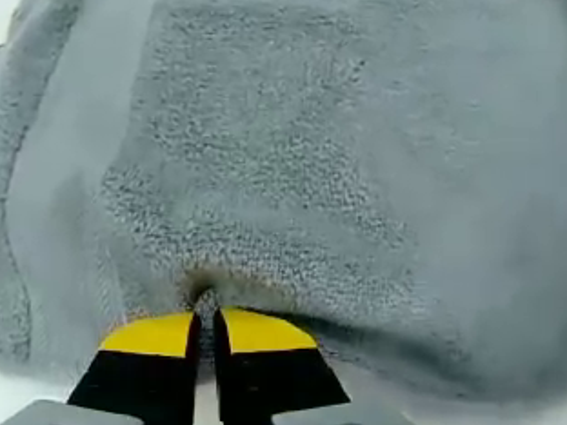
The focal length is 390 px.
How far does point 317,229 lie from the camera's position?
0.123 meters

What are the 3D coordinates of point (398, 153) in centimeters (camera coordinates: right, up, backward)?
(4.0, 1.9, -12.9)

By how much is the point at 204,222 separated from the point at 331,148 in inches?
1.96

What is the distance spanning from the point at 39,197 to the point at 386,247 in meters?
0.127

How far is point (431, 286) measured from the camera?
0.383 feet

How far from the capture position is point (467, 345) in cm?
11.4

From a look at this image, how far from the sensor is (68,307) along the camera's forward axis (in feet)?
0.398

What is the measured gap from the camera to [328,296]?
0.380 feet

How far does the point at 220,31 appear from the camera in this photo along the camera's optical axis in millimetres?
147

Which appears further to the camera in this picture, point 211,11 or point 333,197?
point 211,11

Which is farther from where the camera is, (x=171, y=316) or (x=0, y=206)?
(x=0, y=206)

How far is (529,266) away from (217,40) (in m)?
0.151

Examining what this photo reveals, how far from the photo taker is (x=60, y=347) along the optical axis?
0.117 m

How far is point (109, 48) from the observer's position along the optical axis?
14.6 cm

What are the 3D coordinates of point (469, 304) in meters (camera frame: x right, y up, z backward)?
(0.062, -0.033, -0.116)

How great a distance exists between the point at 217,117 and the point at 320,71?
44 millimetres

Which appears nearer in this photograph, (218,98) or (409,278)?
(409,278)

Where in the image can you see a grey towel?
[309, 113]
